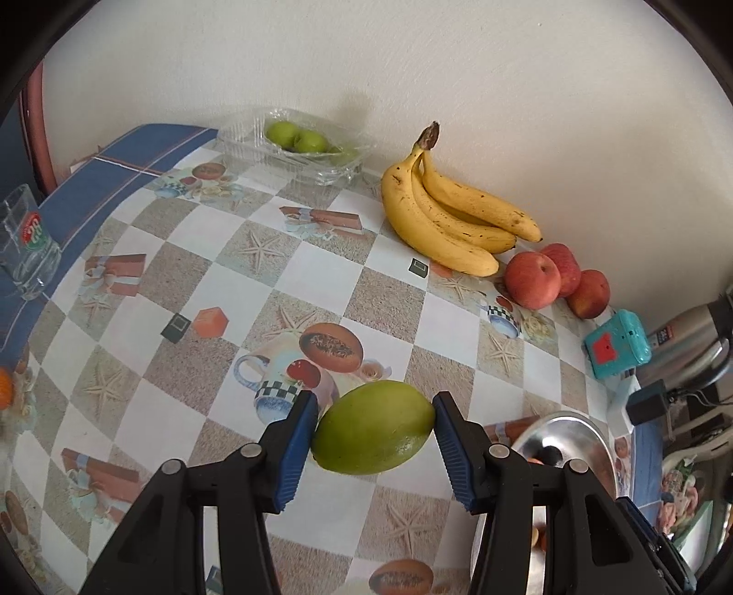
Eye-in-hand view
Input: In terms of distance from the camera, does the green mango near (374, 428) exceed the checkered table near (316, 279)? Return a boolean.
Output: False
